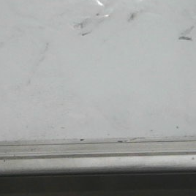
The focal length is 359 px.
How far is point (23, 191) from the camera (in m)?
0.202
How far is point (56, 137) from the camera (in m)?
0.206
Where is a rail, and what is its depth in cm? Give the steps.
Location: (69, 156)
Edges: (68, 142), (69, 172)
Apparent span = √((69 − 68)² + (172 − 142)²) = 30 px
Actual span ≈ 1.7 cm
Depth = focal length × actual span ÷ apparent span = 359 × 1.7 ÷ 30 = 20.3 cm
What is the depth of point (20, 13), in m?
0.215
